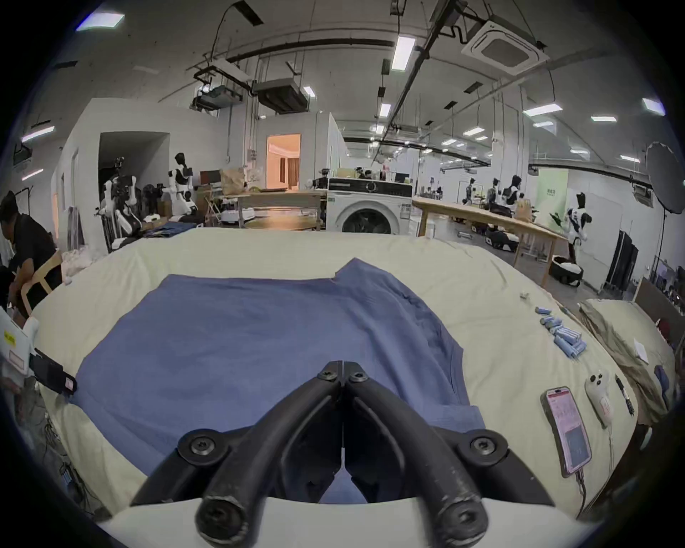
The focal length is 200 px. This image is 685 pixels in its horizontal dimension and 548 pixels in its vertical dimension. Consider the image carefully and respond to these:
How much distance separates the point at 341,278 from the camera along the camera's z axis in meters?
0.44

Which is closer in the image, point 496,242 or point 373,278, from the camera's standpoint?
point 373,278

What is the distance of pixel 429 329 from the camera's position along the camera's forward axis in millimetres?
325

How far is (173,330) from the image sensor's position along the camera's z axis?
0.27 metres

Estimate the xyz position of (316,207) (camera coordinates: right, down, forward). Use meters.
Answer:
(-0.211, -0.542, 1.577)

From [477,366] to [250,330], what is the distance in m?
0.38

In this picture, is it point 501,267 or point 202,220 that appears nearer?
point 501,267

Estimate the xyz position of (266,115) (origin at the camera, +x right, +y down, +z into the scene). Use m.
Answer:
(-2.440, -5.080, 4.916)

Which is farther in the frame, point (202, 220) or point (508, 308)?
point (202, 220)

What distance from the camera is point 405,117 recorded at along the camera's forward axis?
20.701 feet

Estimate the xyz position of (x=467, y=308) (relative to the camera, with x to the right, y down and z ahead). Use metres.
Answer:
(0.285, 0.078, 0.404)

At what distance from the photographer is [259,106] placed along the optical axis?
467.6 centimetres

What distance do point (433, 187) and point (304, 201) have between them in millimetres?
7176

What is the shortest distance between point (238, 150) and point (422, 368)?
6.73 meters

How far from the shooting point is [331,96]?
19.592 feet

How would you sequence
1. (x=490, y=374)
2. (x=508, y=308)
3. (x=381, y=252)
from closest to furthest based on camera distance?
(x=490, y=374)
(x=508, y=308)
(x=381, y=252)

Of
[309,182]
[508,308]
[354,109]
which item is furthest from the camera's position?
[354,109]

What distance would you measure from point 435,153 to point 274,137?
5912 millimetres

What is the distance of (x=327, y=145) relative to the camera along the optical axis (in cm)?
535.1

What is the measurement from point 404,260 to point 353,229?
2.778ft

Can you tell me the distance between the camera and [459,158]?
6146 millimetres

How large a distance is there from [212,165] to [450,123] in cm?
868.6

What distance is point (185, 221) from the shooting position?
2.81m
